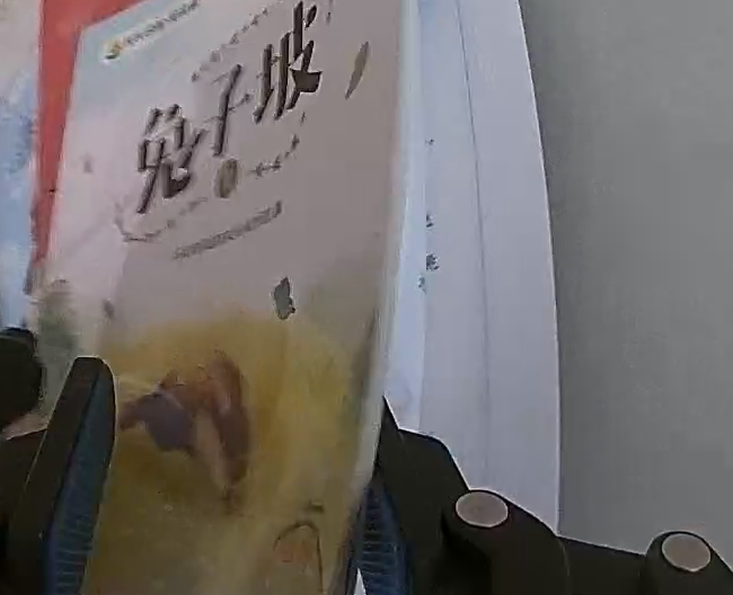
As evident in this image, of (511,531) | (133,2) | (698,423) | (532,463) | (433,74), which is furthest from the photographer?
(133,2)

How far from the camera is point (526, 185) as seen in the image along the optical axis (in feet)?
0.47

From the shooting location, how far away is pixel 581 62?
141 millimetres

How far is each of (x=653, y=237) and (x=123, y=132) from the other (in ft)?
0.52

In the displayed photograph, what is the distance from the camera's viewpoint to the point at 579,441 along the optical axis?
0.435 feet

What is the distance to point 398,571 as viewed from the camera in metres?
0.08

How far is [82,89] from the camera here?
0.752 feet

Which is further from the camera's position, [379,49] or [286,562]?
[379,49]

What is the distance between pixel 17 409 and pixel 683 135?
148 millimetres

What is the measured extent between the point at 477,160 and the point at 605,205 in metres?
0.03

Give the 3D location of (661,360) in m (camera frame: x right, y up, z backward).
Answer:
(0.056, -0.013, -0.124)

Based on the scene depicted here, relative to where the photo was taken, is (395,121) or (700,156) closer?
(700,156)

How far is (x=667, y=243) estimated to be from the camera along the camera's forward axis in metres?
0.13

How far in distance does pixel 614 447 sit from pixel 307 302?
68 millimetres

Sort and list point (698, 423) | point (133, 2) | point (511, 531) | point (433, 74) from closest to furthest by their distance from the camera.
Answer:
1. point (511, 531)
2. point (698, 423)
3. point (433, 74)
4. point (133, 2)

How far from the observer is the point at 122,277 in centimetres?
18.6

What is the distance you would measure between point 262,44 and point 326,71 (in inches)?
1.03

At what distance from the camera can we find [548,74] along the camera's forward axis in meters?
0.15

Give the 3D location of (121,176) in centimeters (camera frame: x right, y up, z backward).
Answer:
(-7.4, 3.6, -19.9)

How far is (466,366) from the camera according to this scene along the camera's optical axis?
0.15 m

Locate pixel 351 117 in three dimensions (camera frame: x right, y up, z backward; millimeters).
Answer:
(-3, 39, -151)

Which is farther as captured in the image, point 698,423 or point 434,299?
point 434,299

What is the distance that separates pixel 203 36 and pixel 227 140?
4.5 cm
